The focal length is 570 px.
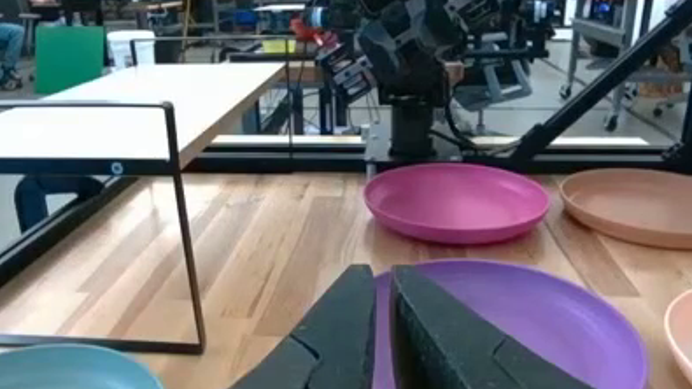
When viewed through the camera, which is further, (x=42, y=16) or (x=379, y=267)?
(x=42, y=16)

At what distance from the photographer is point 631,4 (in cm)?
426.9

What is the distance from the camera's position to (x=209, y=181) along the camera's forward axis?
2.459 ft

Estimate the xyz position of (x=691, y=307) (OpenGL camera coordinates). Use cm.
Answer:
(25.5, -8.3, -42.1)

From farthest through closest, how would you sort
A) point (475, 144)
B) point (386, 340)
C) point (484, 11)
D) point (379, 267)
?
point (475, 144) > point (484, 11) > point (379, 267) > point (386, 340)

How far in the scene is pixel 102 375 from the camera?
36.6 centimetres

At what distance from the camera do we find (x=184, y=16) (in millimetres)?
4542

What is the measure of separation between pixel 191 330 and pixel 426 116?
433mm

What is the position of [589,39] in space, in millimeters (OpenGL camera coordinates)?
(2145, 1368, -5020)

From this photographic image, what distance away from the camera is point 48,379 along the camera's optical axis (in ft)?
1.199

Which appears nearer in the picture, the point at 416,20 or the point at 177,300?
the point at 177,300

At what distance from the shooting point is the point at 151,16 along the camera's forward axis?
464.5cm

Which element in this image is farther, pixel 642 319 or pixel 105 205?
pixel 105 205

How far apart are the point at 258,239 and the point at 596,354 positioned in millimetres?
331

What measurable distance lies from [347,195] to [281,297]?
0.794 feet

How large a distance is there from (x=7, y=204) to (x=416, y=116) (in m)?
3.079

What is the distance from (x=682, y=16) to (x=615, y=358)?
491mm

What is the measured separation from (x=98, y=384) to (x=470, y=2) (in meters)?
0.469

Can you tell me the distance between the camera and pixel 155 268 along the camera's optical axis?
520 mm

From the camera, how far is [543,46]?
181.6 centimetres

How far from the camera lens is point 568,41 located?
5207 mm

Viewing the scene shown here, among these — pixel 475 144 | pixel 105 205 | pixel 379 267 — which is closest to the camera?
pixel 379 267

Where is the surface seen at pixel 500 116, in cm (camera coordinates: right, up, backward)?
(107.2, 54.4, -397.5)
